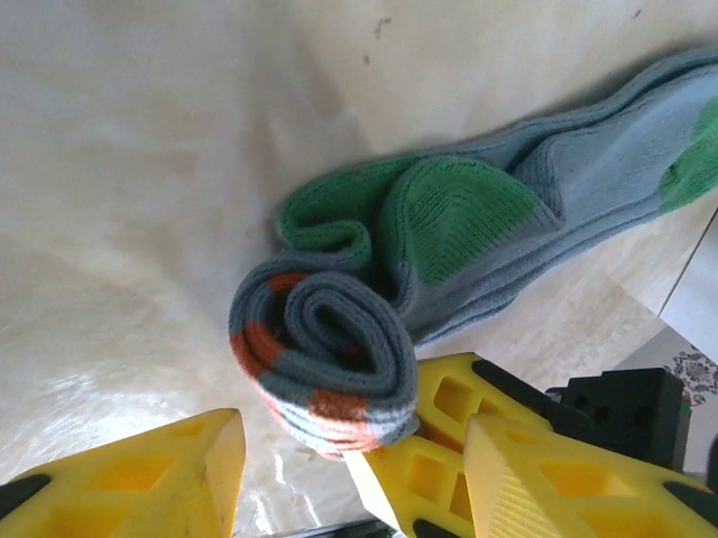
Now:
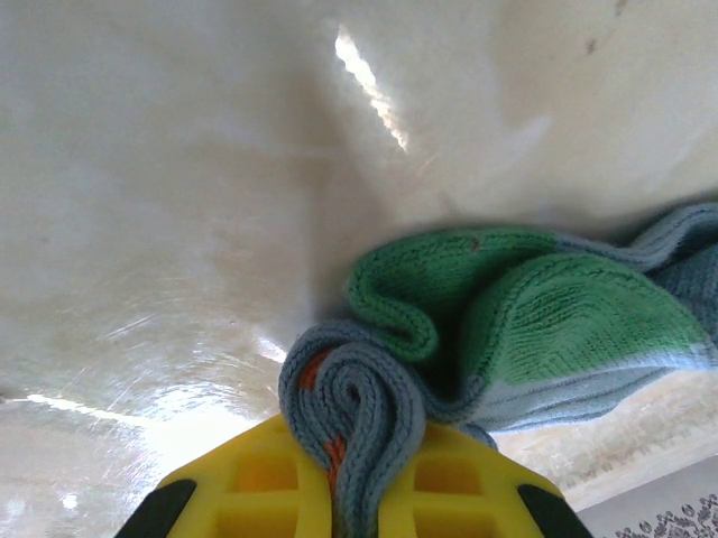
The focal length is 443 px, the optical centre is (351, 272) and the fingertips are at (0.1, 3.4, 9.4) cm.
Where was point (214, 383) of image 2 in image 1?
[125, 359]
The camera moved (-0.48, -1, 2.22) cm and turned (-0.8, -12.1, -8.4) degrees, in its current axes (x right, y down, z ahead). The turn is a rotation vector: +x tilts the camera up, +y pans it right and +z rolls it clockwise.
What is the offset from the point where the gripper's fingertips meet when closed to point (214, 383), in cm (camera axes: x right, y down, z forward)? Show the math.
Same point in image 1: (125, 359)
Lens distortion: small
Corrected for the turn = (125, 359) rotated by (0.8, 12.1, 8.4) degrees = (224, 321)
Shift in y = 321 − 383 = -62 px
Pixels from centre = 321 − 272 = 49 px
Depth = (focal length × move down − pixels from centre × move ahead) / shift = (443 × (-1) − 49 × 2.22) / (-62) = (-443 − 108.78) / (-62) = -551.78 / (-62) = 8.9 cm
Right of the camera = (x − centre x) × depth / focal length = (214 − 351) × 8.9 / 443 = -2.8 cm
Down from the camera = (y − centre y) × depth / focal length = (383 − 272) × 8.9 / 443 = 2.2 cm
Offset = (right, down, depth) − fingertips = (-2.8, 2.2, 8.9) − (0.1, 3.4, 9.4) = (-2.9, -1.2, -0.5) cm
Would the fingertips close on that exact spot? maybe
